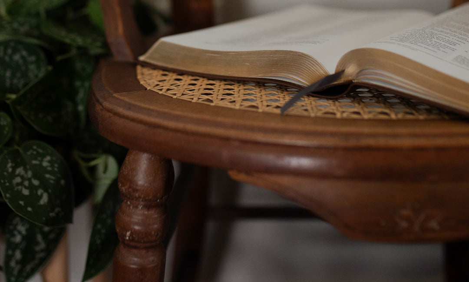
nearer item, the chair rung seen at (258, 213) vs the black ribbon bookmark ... the black ribbon bookmark
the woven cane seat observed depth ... 351 millimetres
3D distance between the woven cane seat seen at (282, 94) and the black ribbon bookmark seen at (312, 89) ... 28 millimetres
